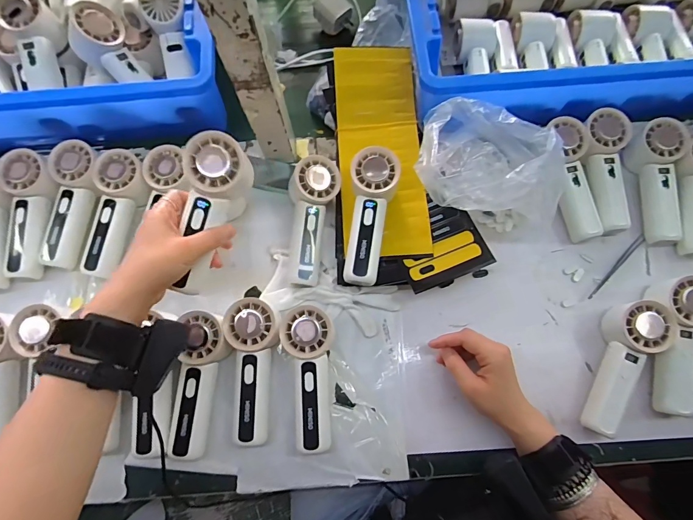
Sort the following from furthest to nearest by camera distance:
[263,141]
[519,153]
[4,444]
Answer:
[263,141] → [519,153] → [4,444]

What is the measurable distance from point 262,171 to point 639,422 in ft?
1.86

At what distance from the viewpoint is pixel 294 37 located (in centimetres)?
89.4

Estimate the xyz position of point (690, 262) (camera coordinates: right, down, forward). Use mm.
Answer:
(469, 4, 495)

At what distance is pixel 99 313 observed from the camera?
0.33 m

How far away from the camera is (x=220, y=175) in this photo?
381 millimetres

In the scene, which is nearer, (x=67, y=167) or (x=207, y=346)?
(x=207, y=346)

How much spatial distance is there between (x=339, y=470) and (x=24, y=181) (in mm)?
520

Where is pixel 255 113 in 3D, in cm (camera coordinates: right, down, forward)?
(-10.2, -16.5, 45.7)

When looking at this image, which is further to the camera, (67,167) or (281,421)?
(67,167)

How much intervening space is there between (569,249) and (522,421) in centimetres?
24.0

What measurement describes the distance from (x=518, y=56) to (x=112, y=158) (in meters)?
0.58

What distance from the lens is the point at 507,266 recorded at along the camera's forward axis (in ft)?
1.60

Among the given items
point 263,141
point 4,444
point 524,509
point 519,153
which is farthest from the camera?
point 263,141

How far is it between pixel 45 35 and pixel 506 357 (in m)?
0.71

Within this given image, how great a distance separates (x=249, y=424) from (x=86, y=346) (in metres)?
0.18

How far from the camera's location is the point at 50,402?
11.92 inches

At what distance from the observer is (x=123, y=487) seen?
429 mm

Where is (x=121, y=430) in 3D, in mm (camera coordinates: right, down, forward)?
(-253, 194, 438)

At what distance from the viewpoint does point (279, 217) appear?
53.1cm

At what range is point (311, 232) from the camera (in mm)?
470

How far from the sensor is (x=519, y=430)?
1.259 feet
